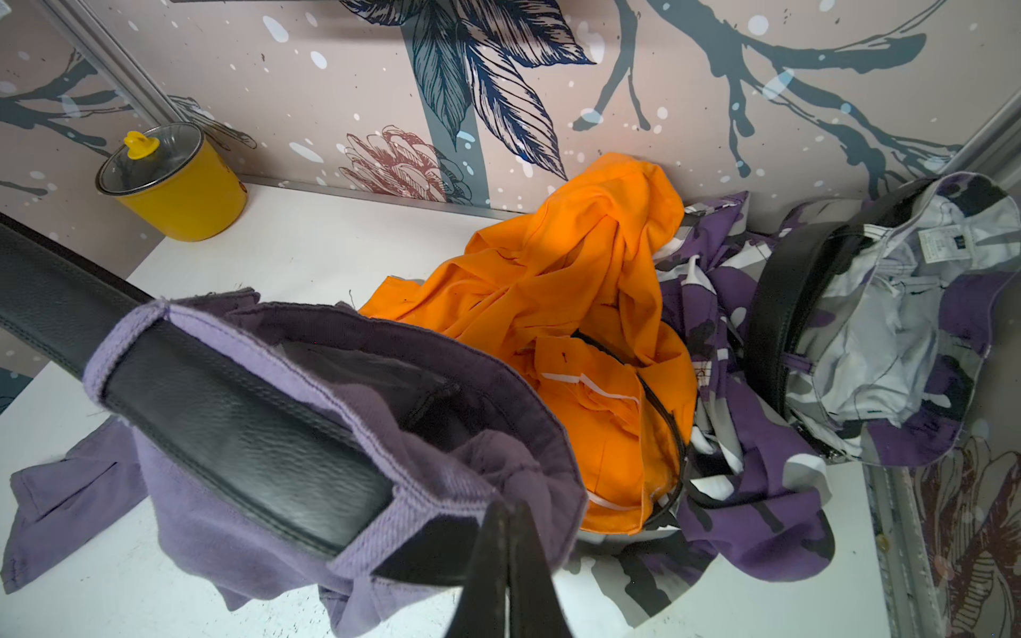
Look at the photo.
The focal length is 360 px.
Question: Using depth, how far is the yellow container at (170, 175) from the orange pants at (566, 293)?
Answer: Somewhere around 645mm.

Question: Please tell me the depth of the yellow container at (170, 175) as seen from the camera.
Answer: Close to 564mm.

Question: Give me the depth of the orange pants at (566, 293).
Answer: It's 431mm away.

